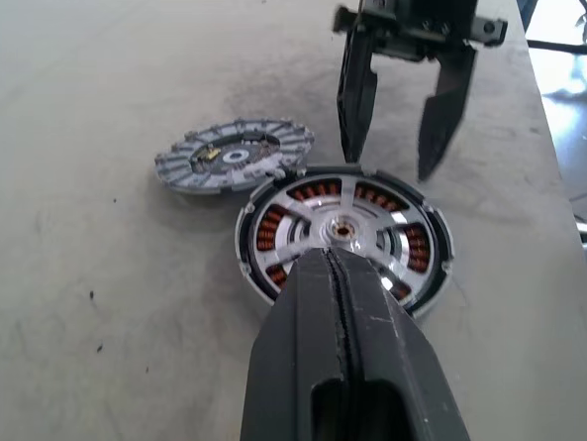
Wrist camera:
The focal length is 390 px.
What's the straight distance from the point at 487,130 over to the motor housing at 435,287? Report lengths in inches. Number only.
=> 6.3
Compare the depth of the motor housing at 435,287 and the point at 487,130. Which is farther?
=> point at 487,130
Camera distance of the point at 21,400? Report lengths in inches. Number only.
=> 5.6
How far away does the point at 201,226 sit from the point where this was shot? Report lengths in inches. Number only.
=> 7.9
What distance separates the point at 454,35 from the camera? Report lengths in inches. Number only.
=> 7.8
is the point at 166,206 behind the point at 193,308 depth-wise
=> Yes
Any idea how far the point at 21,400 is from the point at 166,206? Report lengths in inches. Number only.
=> 4.2
